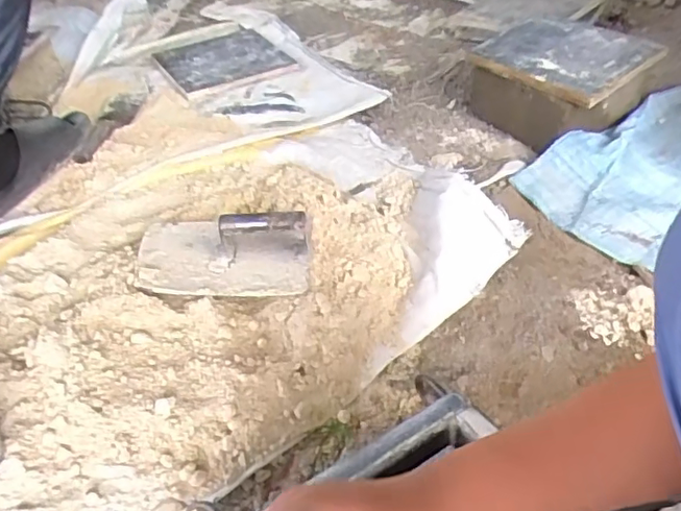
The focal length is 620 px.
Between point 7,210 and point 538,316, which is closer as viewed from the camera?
point 538,316

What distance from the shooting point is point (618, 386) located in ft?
1.226

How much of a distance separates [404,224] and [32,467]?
21.25 inches

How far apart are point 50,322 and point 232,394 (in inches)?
9.46

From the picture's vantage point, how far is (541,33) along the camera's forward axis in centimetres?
107.8

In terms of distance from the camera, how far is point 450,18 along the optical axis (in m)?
1.428

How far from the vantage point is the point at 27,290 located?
78.4cm

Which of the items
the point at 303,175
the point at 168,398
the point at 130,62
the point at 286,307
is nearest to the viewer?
the point at 168,398

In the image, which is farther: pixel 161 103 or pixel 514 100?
pixel 161 103

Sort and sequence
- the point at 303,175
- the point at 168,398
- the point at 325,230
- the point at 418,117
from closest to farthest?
the point at 168,398 < the point at 325,230 < the point at 303,175 < the point at 418,117

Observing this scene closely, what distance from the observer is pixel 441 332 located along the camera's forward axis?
75.3 cm

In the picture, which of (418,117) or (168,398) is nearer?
(168,398)

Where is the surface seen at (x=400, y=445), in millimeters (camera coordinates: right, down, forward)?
(50, 157, 511)

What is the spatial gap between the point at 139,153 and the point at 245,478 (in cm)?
59.7

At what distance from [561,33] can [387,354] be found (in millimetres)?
706

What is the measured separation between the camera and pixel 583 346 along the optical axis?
2.403ft

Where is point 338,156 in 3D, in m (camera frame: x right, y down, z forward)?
(-0.003, -0.159, 1.002)

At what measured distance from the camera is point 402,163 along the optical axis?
100.6cm

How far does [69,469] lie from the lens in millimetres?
616

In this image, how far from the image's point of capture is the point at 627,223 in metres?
0.877

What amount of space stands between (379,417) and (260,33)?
97.6cm

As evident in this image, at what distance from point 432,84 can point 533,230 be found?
0.450 meters

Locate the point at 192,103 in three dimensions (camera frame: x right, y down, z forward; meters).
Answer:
(-0.278, -0.285, 1.165)
